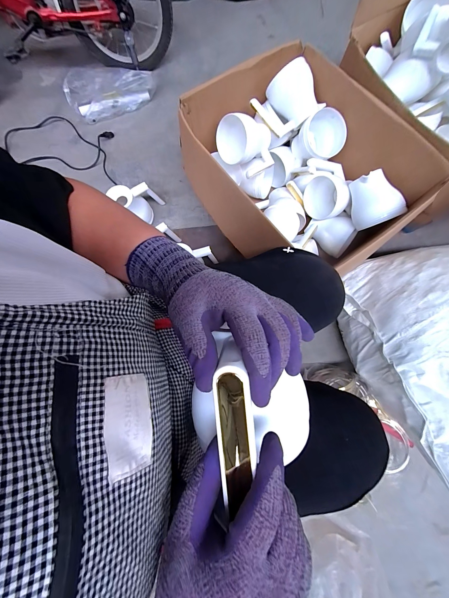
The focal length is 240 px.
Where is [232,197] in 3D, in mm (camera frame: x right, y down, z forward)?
(23, -277, 624)

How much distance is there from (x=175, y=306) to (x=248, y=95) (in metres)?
0.837

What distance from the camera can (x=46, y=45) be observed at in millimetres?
1047

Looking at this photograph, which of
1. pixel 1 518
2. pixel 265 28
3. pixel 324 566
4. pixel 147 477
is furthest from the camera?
pixel 265 28

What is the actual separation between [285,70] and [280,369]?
87.7 centimetres

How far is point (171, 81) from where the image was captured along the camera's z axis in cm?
111.6

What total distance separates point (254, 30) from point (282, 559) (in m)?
1.765

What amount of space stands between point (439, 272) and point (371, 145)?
17.56 inches

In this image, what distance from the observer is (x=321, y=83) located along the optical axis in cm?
69.1

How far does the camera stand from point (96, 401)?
0.168 metres

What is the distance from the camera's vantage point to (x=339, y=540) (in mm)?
534

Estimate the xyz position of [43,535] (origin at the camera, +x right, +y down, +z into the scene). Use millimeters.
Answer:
(-87, 113, 127)

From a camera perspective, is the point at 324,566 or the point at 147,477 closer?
the point at 147,477

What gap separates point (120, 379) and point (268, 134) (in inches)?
34.32

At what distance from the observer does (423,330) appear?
568mm

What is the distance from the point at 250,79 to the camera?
67.1cm

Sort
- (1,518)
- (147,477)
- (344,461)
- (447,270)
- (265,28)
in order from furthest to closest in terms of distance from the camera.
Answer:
(265,28), (447,270), (344,461), (147,477), (1,518)

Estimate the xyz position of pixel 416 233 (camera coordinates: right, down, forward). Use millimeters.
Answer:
(789, -272, 931)

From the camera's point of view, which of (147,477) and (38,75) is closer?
(147,477)

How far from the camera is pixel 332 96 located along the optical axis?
2.269 ft

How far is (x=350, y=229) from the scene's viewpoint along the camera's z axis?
0.768 m

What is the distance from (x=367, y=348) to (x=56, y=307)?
0.746m

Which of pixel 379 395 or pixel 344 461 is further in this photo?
pixel 379 395
